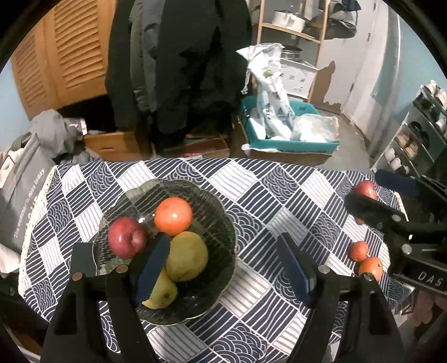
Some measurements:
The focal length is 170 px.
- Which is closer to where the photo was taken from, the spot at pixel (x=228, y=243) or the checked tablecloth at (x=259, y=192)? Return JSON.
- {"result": "spot at pixel (x=228, y=243)"}
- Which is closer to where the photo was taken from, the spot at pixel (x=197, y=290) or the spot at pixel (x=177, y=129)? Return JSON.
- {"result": "spot at pixel (x=197, y=290)"}
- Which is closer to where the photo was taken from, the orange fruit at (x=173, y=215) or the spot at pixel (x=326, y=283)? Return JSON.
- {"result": "spot at pixel (x=326, y=283)"}
